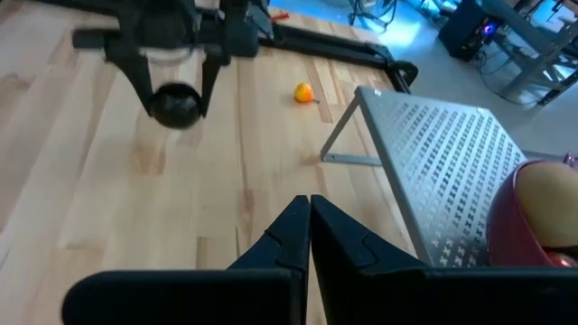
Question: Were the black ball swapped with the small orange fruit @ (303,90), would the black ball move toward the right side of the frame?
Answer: yes

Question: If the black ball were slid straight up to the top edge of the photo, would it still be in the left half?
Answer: yes

